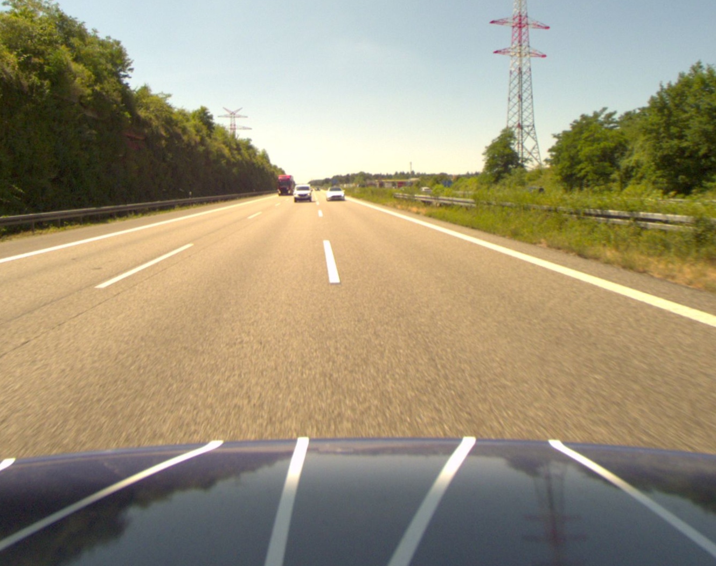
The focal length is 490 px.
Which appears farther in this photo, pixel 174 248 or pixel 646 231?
pixel 174 248

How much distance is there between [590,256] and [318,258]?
541 centimetres

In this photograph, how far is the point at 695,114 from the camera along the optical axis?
38.9 m

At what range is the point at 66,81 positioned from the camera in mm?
25140

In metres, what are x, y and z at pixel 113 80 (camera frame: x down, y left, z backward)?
(-15.17, 18.71, -33.33)

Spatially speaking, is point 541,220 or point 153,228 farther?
point 153,228

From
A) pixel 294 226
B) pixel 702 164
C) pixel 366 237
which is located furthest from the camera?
pixel 702 164

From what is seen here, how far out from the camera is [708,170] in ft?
147

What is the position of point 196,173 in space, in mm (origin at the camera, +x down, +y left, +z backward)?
(-12801, 19255, -54881)

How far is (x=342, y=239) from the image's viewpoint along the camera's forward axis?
14620mm

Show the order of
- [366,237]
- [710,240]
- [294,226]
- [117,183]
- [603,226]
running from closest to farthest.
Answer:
1. [710,240]
2. [603,226]
3. [366,237]
4. [294,226]
5. [117,183]

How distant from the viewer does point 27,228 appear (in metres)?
19.9

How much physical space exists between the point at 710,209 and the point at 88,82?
105ft

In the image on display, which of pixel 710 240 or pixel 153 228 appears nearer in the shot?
pixel 710 240

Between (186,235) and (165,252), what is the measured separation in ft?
15.0

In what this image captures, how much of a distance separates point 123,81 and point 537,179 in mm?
61291

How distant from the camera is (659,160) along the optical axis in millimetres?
43037

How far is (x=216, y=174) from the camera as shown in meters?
65.6

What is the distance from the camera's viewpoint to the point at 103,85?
32.4 meters

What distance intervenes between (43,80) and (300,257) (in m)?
22.7

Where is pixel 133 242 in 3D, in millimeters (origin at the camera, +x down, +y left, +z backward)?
(-1270, 7225, -14954)

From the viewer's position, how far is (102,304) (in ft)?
23.2

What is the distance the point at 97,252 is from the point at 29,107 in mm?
14994
